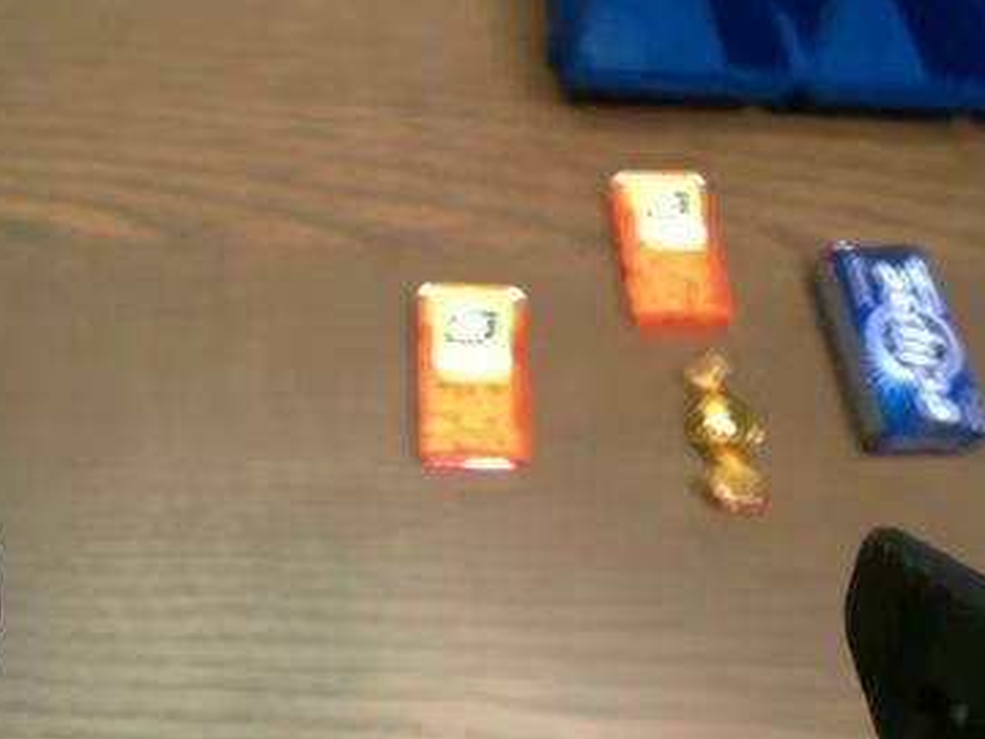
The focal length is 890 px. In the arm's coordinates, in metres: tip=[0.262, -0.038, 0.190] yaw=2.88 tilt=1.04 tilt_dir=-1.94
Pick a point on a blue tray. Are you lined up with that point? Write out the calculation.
Blue tray: at (833, 67)
Where the gripper would land, going straight down: (319, 723)
Error right in the picture ≈ 0.192 m
Error up in the picture ≈ 0.255 m
Picture right, in the arm's axes = (cos(yaw), sin(yaw)) = (cos(2.88), sin(2.88)) = (-0.966, 0.259)
Picture up, in the arm's axes = (-sin(yaw), cos(yaw)) = (-0.259, -0.966)
Move = error right × picture right + error up × picture up = 0.192 × (-0.966, 0.259) + 0.255 × (-0.259, -0.966) = (-0.252, -0.197) m
Goal = tip + move = (0.262, -0.038) + (-0.252, -0.197) = (0.010, -0.235) m
Distance to move = √((-0.252)² + (-0.197)²) = 0.320 m
Lined up (within 0.02 m)? 0.320 ≥ 0.02, so no
